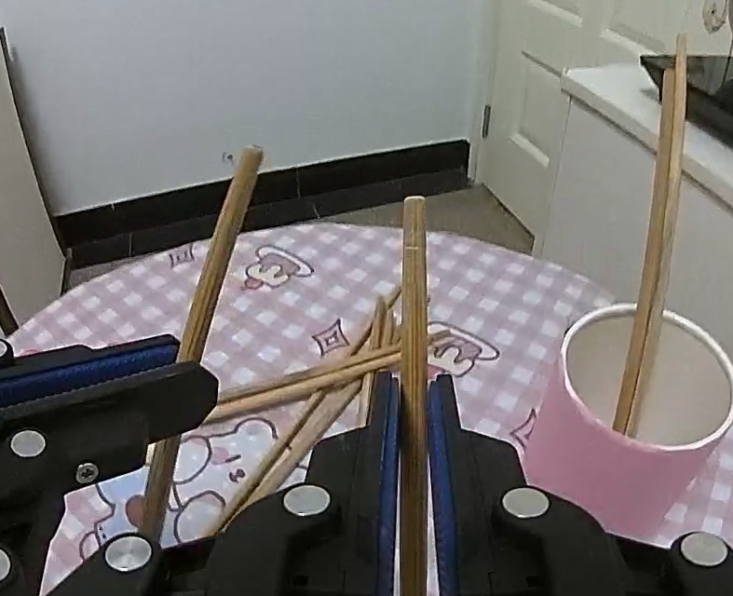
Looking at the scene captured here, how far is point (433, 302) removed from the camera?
0.406m

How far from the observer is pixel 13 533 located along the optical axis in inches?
3.10

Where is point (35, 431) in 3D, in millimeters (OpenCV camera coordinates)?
(-63, 26, 95)

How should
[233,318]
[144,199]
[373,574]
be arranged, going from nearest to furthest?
[373,574], [233,318], [144,199]

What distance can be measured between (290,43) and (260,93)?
171 millimetres

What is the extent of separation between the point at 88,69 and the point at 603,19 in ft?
4.356

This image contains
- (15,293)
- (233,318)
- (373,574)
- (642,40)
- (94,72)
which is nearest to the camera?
(373,574)

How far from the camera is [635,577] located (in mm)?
68

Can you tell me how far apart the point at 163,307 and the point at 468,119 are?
1.613 metres

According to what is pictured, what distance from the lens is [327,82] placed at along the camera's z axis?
5.266 feet

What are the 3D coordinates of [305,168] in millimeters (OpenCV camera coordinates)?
(-194, -401, 1757)

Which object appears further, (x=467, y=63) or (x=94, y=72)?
(x=467, y=63)

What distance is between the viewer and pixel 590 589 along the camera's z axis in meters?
0.062

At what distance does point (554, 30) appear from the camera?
4.246ft

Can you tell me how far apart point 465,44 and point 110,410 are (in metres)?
1.766

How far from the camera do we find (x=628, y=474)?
0.643 ft

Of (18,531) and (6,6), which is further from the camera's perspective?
(6,6)

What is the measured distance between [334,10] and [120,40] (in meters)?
0.603

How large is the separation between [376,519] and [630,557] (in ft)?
0.124

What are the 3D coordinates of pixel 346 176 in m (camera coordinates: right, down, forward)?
(-0.068, -0.388, 1.821)

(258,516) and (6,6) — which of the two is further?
(6,6)

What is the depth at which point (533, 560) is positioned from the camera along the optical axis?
74mm

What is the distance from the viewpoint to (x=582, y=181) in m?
0.605
